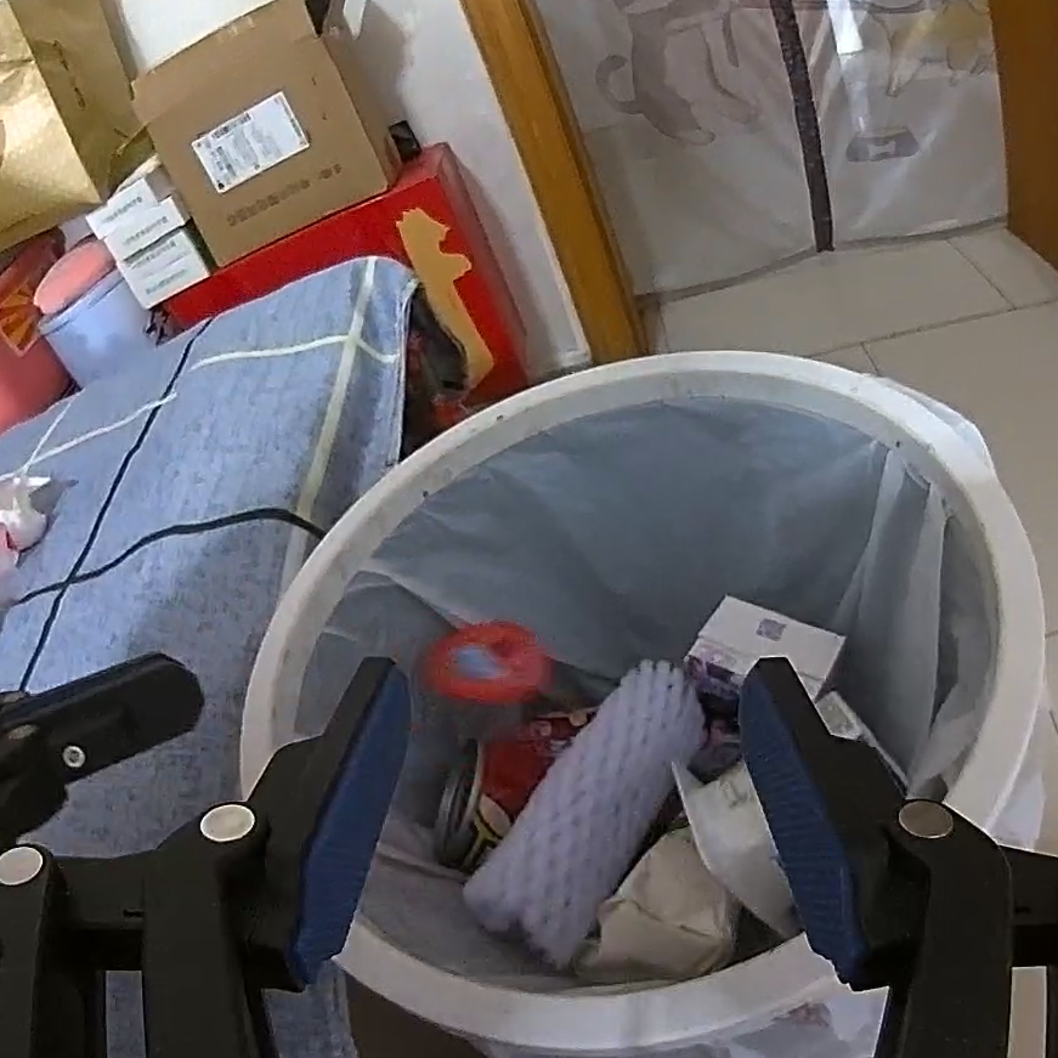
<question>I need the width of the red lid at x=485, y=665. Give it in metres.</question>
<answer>To fit around the red lid at x=485, y=665, the fingers should spread 0.033 metres.</answer>
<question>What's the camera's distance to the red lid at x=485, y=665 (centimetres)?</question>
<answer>The distance between the lens and the red lid at x=485, y=665 is 27.8 centimetres.</answer>
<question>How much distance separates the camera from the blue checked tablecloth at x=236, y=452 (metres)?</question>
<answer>The range from the camera to the blue checked tablecloth at x=236, y=452 is 0.350 metres.</answer>
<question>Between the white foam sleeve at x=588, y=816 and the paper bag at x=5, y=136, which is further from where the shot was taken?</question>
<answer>Between the paper bag at x=5, y=136 and the white foam sleeve at x=588, y=816, the greater distance from the camera belongs to the paper bag.</answer>
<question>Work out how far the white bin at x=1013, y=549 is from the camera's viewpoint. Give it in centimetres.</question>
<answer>Measured from the camera, the white bin at x=1013, y=549 is 17.2 centimetres away.</answer>
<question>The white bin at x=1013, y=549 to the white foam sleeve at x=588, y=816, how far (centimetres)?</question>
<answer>The real-world distance between the white bin at x=1013, y=549 and the white foam sleeve at x=588, y=816 is approximately 14.8 centimetres.</answer>
